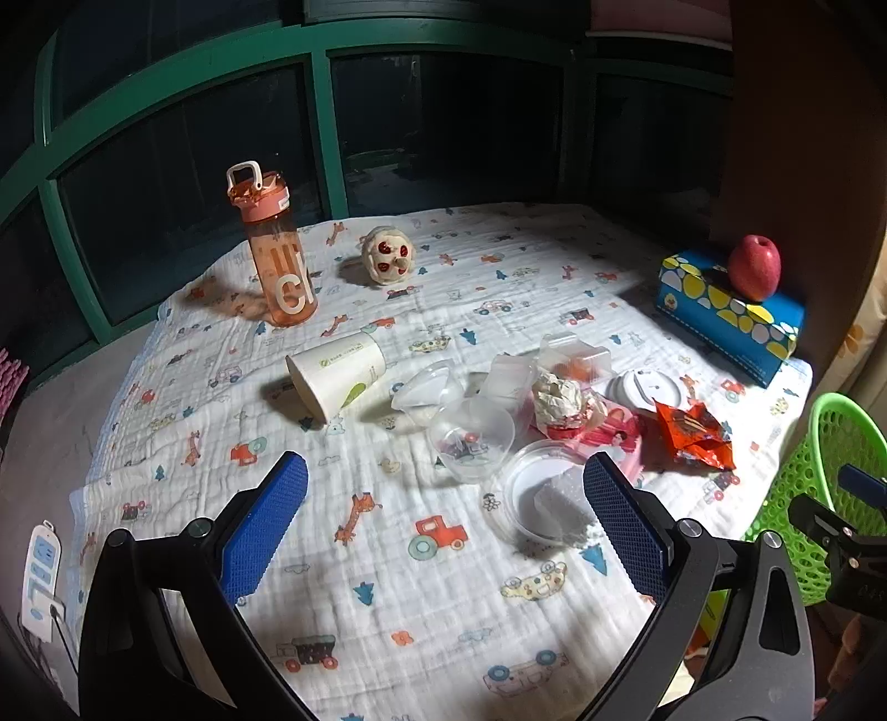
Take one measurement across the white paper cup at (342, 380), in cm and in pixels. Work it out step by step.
Real span ≈ 6.4 cm
Opposite edges: (327, 342), (351, 403)
Span in pixels = √((351 - 327)² + (403 - 342)²) = 66 px
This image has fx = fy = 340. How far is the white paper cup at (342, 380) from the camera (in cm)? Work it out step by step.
Depth = focal length × real span / span in pixels = 340 × 6.4 / 66 = 33.0 cm
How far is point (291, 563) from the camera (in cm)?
21.2
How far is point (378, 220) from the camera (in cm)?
64.2
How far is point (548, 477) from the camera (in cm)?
26.7
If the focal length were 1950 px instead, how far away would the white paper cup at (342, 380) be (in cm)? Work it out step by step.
Depth = focal length × real span / span in pixels = 1950 × 6.4 / 66 = 189.1 cm
